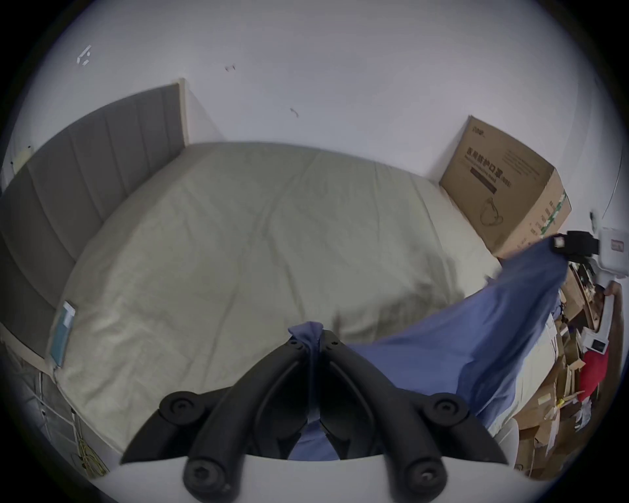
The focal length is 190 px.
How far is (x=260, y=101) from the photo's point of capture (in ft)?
2.159

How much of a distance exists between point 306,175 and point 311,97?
44.4cm

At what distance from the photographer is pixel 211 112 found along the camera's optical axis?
0.658m

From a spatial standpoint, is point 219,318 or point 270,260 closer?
point 219,318

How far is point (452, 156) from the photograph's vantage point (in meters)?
0.820

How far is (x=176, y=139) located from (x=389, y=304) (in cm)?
107.8

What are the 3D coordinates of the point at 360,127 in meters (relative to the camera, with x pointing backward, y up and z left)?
(-0.764, 0.615, -0.225)

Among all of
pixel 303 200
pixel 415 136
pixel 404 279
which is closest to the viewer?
pixel 404 279

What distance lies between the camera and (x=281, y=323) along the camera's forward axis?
0.923 feet

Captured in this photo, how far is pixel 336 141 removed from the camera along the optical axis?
0.828 m

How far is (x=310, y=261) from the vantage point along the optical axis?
0.371 m

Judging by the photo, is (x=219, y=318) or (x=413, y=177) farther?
(x=413, y=177)

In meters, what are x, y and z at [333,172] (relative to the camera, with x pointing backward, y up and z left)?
(-0.668, 0.305, -0.073)

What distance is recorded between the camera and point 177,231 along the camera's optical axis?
0.359 metres

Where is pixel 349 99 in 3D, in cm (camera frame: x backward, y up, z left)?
(-66.1, 70.7, -15.7)

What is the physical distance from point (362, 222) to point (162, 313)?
0.500 meters

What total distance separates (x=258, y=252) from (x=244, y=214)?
0.129 metres

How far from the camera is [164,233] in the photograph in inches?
13.67

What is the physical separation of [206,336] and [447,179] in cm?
129.7

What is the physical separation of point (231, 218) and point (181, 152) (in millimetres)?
660

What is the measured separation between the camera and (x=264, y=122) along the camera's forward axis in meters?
0.741

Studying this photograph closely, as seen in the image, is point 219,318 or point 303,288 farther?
point 303,288

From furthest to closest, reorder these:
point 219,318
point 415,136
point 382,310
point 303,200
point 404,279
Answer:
point 415,136 → point 303,200 → point 404,279 → point 382,310 → point 219,318
